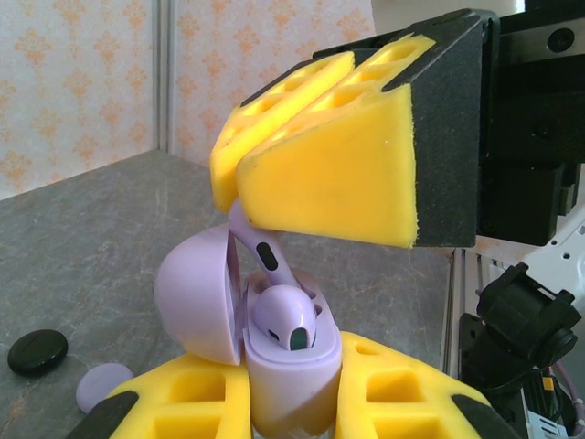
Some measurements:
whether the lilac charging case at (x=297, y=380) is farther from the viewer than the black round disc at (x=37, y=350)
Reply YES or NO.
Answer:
NO.
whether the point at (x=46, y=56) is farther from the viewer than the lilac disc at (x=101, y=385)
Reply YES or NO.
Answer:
YES.
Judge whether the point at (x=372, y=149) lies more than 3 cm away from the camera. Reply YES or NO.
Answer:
YES.
